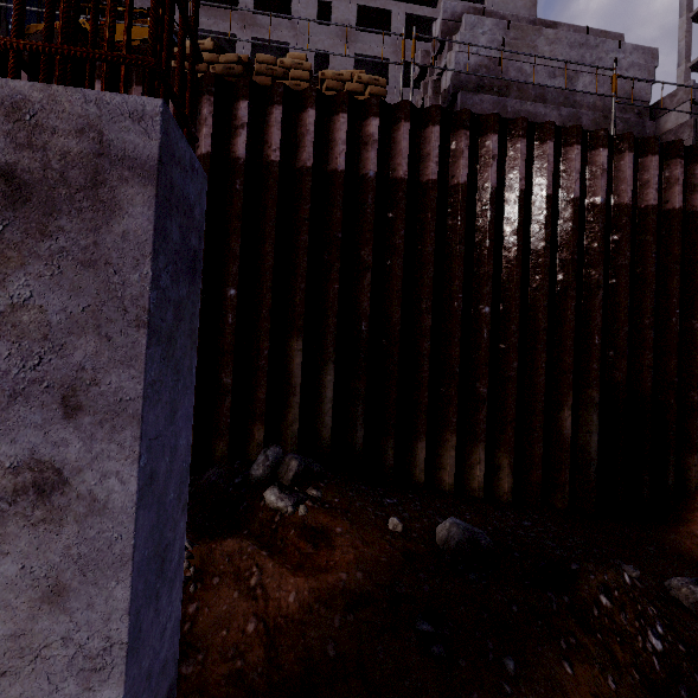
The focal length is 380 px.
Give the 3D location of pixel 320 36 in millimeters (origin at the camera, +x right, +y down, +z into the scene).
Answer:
(-2224, -24750, 29528)

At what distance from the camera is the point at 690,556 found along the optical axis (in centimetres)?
547

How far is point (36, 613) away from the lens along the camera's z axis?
127 cm

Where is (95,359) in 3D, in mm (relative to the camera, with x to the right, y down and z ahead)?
(-848, 35, 1290)

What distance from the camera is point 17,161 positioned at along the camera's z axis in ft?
4.13

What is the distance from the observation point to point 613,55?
7160mm

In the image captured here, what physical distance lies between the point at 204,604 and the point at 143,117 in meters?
3.47

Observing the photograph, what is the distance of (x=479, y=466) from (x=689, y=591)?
8.82 feet

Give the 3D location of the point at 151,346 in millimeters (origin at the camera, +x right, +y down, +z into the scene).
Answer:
(-689, -9, 1337)

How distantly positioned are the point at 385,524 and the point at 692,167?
818 centimetres

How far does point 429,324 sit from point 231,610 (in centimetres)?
442

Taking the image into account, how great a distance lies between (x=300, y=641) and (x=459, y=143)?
6.76 metres

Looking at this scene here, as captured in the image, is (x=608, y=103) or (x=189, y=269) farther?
(x=608, y=103)

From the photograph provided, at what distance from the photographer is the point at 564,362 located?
20.7 ft

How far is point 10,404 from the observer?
1.26m

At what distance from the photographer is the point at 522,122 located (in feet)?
20.3

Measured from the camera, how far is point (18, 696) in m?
1.27

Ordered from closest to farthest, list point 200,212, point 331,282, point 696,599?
point 200,212, point 696,599, point 331,282

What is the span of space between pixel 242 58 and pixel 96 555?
833 cm

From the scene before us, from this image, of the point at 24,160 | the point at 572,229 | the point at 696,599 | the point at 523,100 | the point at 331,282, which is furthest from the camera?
the point at 523,100

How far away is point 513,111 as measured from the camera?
685cm

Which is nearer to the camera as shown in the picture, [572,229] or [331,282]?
[331,282]

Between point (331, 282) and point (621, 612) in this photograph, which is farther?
point (331, 282)
